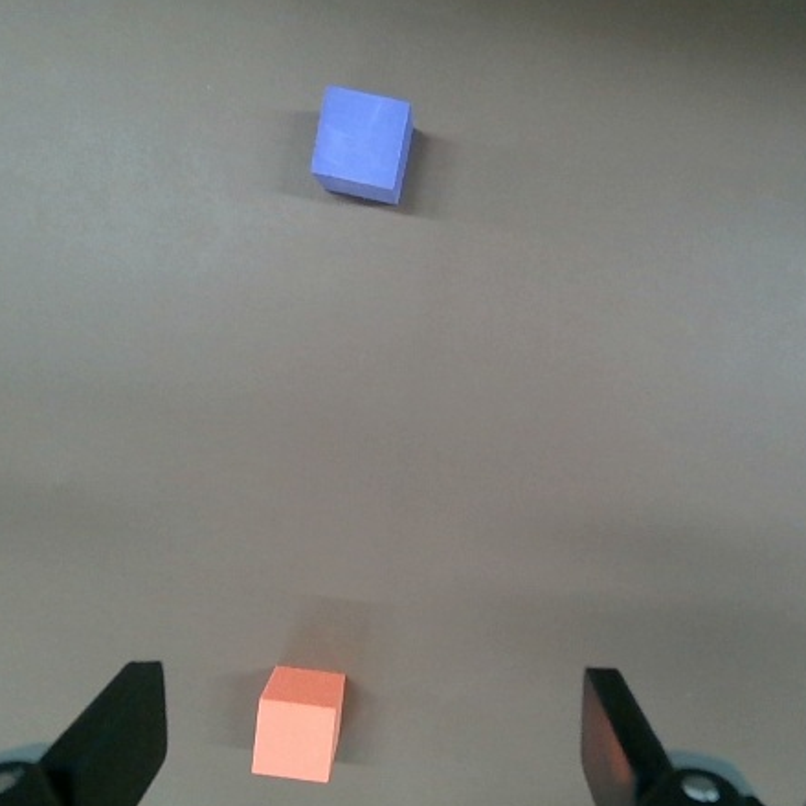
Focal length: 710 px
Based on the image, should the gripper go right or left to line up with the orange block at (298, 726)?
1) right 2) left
2) left
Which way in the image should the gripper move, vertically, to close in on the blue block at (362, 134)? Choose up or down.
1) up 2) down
1) up
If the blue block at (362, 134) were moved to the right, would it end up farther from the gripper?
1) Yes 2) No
2) No
